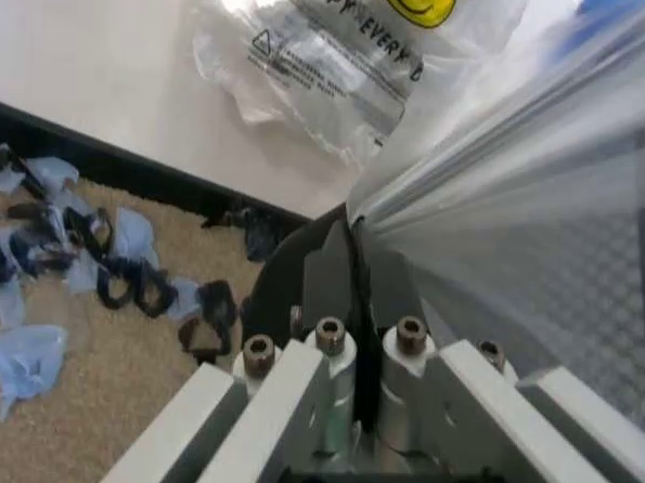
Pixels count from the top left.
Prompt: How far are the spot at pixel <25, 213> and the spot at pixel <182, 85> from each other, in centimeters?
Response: Roughly 19.8 centimeters.

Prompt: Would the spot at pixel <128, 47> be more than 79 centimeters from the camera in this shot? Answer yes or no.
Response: No.

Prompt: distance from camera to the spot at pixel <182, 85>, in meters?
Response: Around 0.404 meters.

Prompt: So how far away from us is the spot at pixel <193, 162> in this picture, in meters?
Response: Its depth is about 0.478 meters.

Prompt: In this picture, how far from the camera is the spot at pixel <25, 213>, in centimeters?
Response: Roughly 37.3 centimeters from the viewpoint.

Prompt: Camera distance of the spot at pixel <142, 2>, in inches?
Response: 13.4 inches from the camera.

